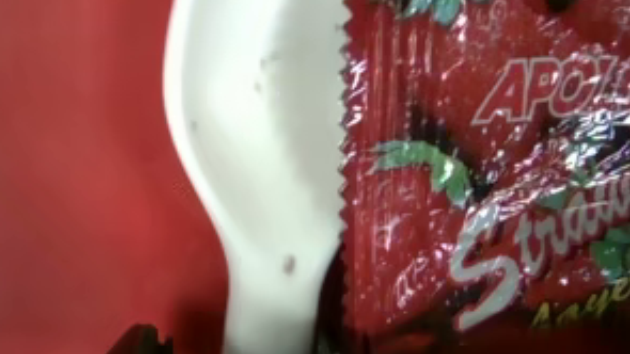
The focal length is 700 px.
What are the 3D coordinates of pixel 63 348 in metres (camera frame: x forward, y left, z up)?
(0.102, 0.037, -0.025)

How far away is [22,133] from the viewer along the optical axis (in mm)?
91

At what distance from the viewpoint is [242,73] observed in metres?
0.085

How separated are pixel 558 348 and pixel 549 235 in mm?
20

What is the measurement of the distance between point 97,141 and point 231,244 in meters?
0.024

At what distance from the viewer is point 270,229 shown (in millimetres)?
88

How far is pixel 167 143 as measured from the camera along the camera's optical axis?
9.5 centimetres

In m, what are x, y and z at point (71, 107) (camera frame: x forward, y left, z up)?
(0.091, 0.033, 0.009)

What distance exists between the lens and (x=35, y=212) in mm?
95

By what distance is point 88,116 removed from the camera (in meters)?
0.092

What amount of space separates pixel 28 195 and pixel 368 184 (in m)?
0.047

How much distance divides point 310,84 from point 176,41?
0.017 meters

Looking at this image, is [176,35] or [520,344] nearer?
[176,35]

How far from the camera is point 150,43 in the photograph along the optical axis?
0.091 meters

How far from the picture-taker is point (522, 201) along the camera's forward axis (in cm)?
9.2

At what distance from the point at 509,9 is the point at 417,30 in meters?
0.012

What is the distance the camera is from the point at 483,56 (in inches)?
3.38

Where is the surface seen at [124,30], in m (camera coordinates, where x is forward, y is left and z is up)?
(0.090, 0.025, 0.020)
